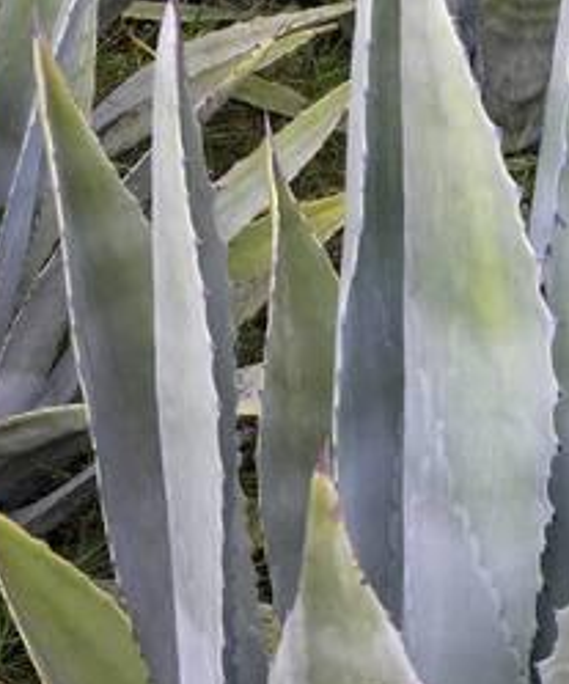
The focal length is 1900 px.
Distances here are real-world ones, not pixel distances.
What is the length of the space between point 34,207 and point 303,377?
689 millimetres

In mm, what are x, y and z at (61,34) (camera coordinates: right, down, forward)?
(-210, -289, 1767)

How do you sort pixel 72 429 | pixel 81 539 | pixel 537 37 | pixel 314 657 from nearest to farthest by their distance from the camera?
pixel 314 657
pixel 72 429
pixel 81 539
pixel 537 37

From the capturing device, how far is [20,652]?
1.84 metres

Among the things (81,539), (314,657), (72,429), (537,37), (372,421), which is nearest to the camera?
(314,657)

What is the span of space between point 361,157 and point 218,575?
0.23 m

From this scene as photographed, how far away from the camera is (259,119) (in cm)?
274

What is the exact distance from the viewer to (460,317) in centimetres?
94

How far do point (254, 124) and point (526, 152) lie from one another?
0.40 metres

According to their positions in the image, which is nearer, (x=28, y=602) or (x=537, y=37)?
(x=28, y=602)

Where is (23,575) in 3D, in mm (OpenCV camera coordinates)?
(-161, 143, 1189)

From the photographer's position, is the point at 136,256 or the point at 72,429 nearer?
the point at 136,256

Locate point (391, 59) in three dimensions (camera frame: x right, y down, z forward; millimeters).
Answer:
(54, -143, 953)

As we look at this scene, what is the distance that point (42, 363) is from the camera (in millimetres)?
1791

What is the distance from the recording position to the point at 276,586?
1.18 meters

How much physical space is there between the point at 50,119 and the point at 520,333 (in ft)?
1.07

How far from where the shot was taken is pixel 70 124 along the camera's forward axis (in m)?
1.11

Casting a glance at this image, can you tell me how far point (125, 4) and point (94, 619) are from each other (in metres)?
1.50

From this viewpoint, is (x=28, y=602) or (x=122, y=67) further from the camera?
(x=122, y=67)

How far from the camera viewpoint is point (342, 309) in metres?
0.99

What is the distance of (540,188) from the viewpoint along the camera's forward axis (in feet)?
3.42

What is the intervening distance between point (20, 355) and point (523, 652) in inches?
33.1

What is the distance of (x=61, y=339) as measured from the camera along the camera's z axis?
72.3 inches
